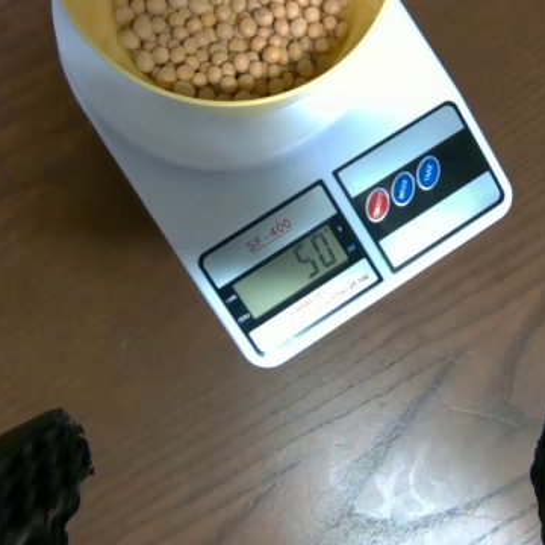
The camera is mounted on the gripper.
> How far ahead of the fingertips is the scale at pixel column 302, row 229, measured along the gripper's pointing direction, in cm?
13.8 centimeters
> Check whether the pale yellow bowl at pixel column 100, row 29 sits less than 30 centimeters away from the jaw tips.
yep
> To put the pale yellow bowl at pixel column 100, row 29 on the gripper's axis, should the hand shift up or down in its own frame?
up
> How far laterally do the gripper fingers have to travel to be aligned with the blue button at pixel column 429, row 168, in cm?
5.4 centimeters to the right
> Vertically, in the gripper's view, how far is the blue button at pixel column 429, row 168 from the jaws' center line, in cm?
1.5 centimeters up
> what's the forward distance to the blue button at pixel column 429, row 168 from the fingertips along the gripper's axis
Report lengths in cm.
15.7 centimeters
